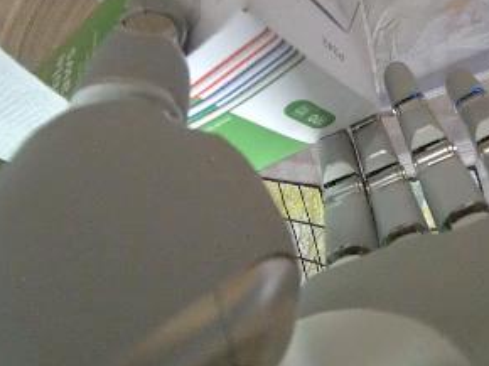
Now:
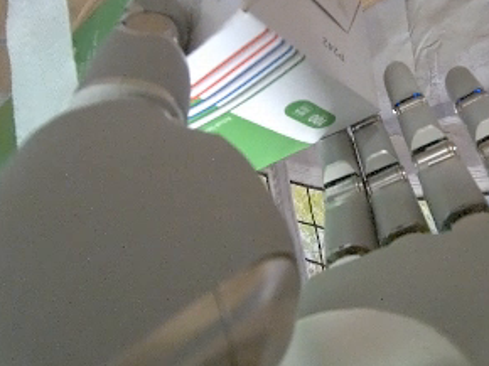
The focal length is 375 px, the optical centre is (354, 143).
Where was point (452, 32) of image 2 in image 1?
[408, 10]
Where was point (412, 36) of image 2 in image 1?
[368, 17]
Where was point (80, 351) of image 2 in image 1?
on the gripper
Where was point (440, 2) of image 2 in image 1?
out of view
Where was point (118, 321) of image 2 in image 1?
on the gripper
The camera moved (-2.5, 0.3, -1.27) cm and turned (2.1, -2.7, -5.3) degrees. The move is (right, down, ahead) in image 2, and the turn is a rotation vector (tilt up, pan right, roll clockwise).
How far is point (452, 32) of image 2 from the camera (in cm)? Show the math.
In image 1: (408, 10)
Lens distortion: small, but non-square pixels can throw off triangulation
Depth by eye ~ 50.9 cm
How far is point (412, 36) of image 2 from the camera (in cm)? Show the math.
In image 1: (368, 17)
Lens distortion: small, but non-square pixels can throw off triangulation
Depth by eye ~ 55.3 cm
